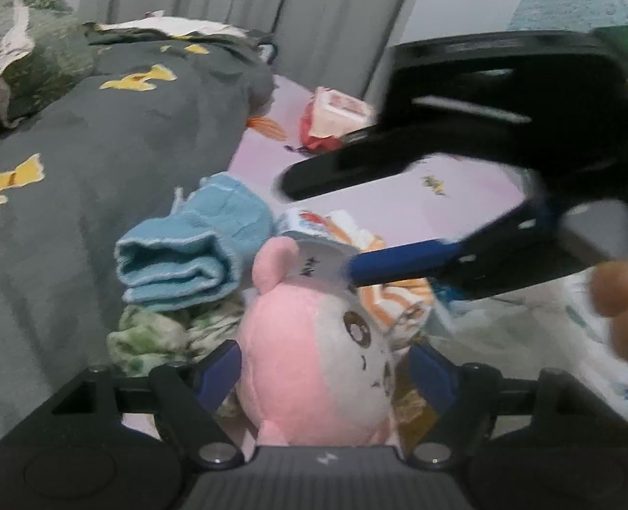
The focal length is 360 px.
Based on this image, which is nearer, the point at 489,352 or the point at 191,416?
the point at 191,416

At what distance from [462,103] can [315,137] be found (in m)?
0.396

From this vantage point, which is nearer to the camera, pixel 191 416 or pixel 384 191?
pixel 191 416

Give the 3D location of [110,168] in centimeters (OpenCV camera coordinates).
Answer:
(-14.8, -6.3, 22.8)

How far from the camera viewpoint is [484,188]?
0.628 metres

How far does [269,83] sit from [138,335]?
1.483ft

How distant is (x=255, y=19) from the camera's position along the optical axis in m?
2.032

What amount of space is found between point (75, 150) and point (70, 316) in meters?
0.139

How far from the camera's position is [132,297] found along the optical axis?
0.174 meters

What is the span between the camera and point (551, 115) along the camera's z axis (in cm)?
8.9

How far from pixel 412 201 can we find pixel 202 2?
2351 millimetres

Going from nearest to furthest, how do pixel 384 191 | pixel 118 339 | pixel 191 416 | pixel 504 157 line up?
1. pixel 191 416
2. pixel 504 157
3. pixel 118 339
4. pixel 384 191

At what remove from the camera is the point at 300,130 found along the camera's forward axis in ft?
1.655

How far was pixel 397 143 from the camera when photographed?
0.111 meters

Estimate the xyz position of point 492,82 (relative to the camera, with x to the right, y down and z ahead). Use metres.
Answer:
(0.052, -0.051, 0.089)

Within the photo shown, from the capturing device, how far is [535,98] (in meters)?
0.087

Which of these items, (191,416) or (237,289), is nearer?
(191,416)

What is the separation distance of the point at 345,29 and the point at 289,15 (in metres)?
0.385

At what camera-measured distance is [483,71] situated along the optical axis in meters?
0.087

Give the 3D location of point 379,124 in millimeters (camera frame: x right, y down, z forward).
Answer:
(21, -41, 109)

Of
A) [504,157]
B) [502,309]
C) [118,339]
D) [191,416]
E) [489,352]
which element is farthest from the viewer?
[502,309]

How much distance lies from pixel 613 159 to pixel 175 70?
1.339 ft

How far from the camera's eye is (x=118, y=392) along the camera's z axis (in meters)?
0.083
